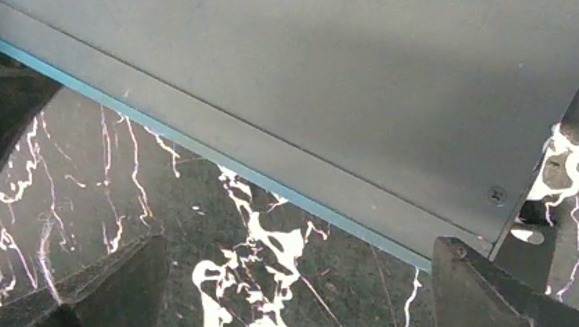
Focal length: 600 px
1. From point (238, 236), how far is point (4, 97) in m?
0.114 metres
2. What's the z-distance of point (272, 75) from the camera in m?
0.184 metres
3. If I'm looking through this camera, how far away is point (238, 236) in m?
0.277 metres
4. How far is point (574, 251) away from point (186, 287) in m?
0.188 metres
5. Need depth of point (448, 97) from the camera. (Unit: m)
0.159 metres
